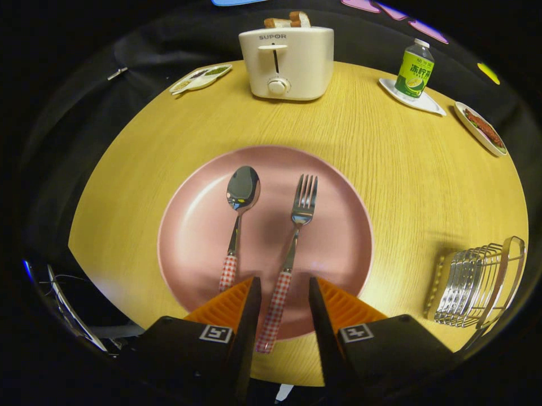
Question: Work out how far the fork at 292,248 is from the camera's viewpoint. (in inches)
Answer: 6.2 inches

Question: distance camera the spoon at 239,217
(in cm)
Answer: 17.7 centimetres

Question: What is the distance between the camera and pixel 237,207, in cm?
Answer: 17.9 centimetres

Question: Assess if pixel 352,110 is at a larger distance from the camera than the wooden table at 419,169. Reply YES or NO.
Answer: YES

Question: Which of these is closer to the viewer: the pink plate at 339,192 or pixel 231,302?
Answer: pixel 231,302

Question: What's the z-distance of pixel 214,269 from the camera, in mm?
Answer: 163 millimetres

